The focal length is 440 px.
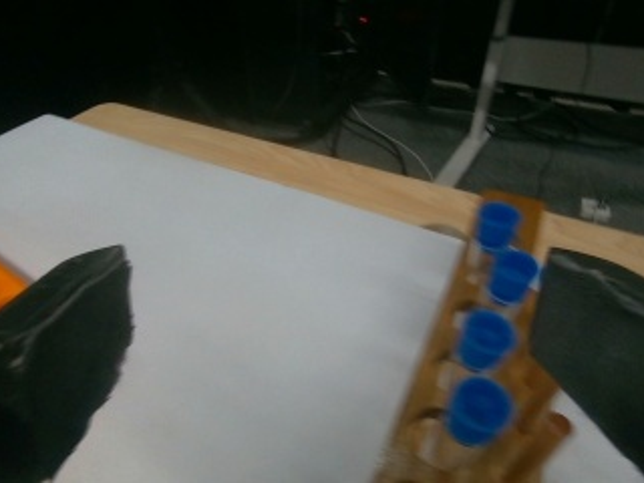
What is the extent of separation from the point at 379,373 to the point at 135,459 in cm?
15.1

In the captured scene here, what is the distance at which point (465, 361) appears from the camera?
5.87 inches

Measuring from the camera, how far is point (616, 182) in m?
1.50

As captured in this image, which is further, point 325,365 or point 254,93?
point 254,93

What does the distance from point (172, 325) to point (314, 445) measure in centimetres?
13.2

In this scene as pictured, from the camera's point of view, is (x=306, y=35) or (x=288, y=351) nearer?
(x=288, y=351)

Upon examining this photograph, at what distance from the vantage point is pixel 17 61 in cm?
110.6

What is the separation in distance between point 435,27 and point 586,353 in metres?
1.62

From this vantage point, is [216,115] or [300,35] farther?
[216,115]

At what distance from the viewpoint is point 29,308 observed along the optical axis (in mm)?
60

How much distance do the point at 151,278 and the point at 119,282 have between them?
0.28 metres

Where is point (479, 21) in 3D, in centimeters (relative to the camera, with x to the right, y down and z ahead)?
(65.0, -91.4, 186.0)

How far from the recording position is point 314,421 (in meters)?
0.25

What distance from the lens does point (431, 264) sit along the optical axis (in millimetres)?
350

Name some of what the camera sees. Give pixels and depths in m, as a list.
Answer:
- wooden rack (536, 387): 0.188 m

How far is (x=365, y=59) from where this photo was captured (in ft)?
6.39

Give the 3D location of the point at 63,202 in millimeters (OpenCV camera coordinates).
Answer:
(-263, -40, 423)

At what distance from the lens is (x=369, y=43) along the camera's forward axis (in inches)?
76.00
